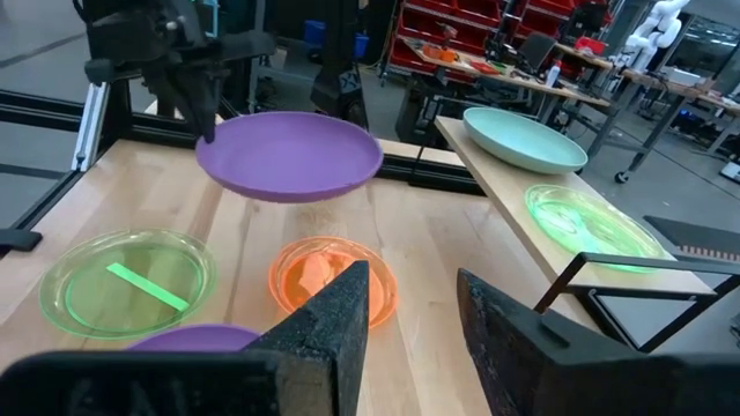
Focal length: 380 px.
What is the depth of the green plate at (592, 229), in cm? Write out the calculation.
True size ≈ 15.8 cm
Edge pixels: (526, 205), (666, 254)
Apparent size = sqrt((666 - 526)^2 + (254 - 205)^2) = 148 px
Depth = focal length * true size / apparent size = 380 * 15.8 / 148 = 40.6 cm
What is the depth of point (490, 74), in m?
2.879
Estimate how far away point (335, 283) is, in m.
0.089
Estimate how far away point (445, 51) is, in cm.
305.2
